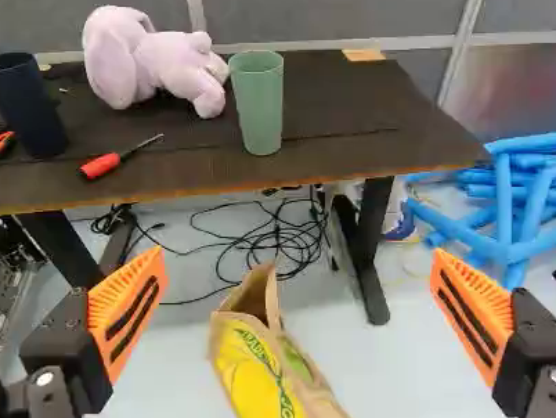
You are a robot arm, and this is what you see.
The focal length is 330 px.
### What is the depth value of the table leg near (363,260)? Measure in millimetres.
1142 mm

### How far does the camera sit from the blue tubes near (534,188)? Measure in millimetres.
1210 mm

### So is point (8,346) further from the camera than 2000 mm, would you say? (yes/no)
no

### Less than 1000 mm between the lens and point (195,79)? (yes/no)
yes

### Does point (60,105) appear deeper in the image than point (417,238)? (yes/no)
no

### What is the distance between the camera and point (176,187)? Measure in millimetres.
555 mm

